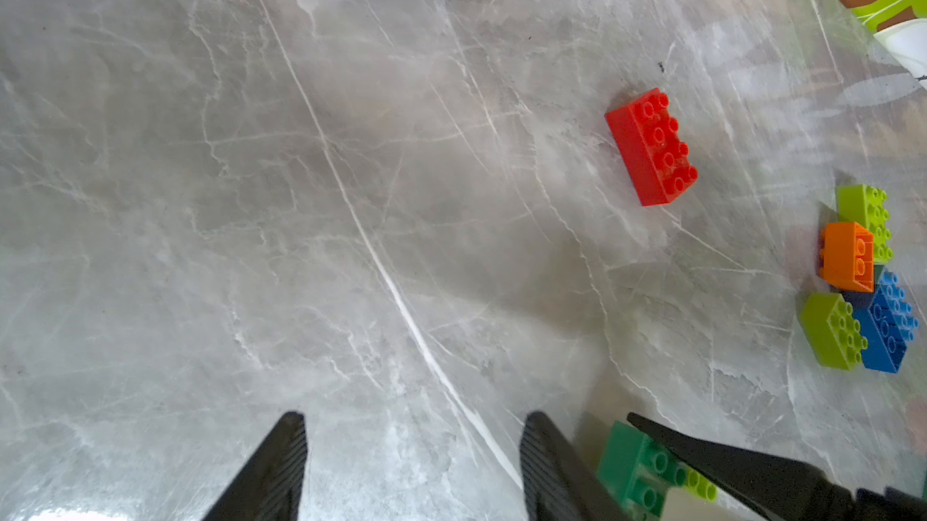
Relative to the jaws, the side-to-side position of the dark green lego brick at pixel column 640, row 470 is 0.115 m to the right.
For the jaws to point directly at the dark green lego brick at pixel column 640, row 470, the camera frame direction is down.
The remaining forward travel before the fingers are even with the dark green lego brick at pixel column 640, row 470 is 0.065 m.
